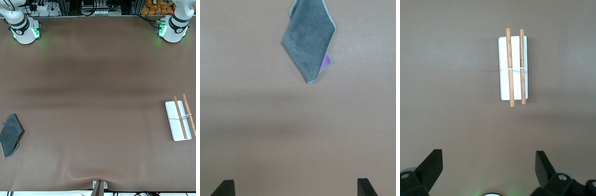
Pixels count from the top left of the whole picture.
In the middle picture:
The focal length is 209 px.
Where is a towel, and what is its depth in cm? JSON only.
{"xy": [309, 35], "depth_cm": 57.0}
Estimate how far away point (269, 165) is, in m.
0.651
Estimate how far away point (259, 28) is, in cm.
58.0
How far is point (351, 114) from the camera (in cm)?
61.4
